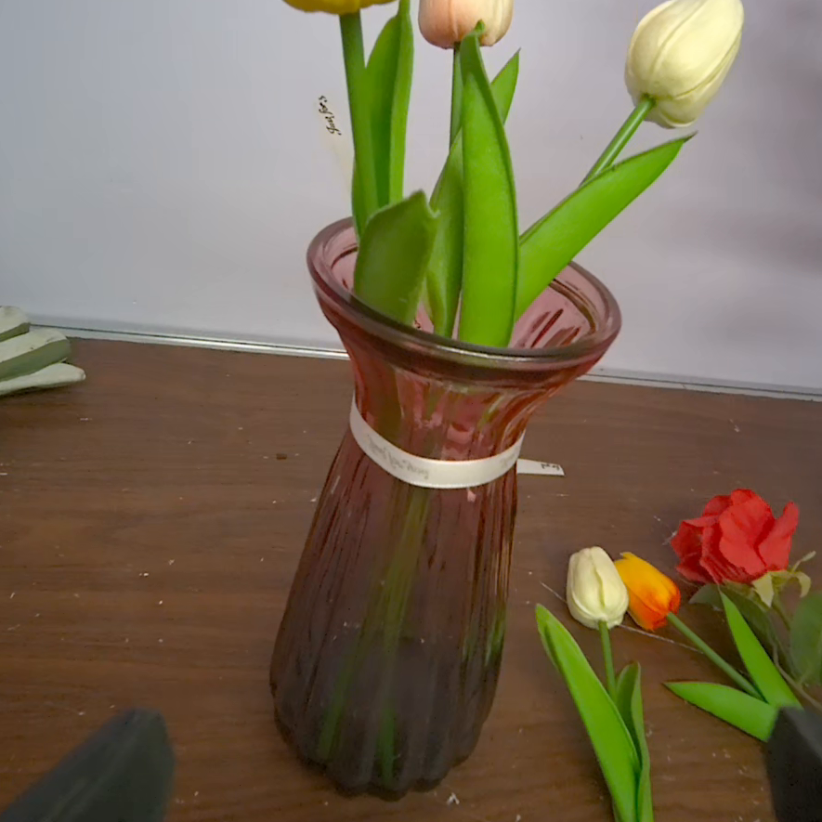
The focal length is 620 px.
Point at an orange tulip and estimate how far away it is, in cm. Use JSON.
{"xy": [655, 600], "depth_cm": 37.6}
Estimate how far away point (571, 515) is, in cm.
45.4
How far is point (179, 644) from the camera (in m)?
0.306
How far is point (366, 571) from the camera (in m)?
0.218
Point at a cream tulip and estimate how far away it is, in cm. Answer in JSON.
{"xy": [685, 38], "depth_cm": 20.7}
